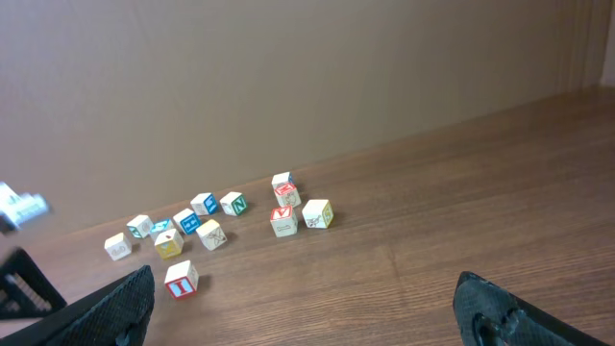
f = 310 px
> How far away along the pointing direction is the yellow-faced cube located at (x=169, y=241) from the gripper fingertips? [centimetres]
31.5 cm.
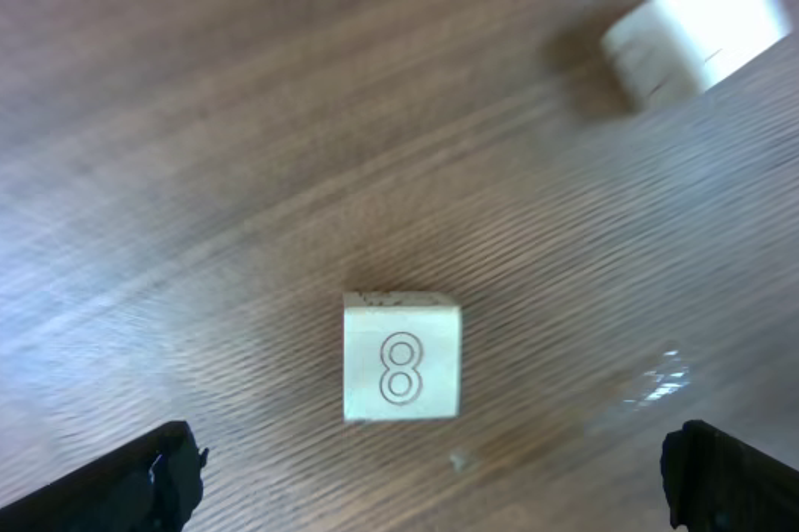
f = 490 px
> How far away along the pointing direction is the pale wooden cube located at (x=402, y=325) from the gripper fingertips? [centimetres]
3.9 cm.
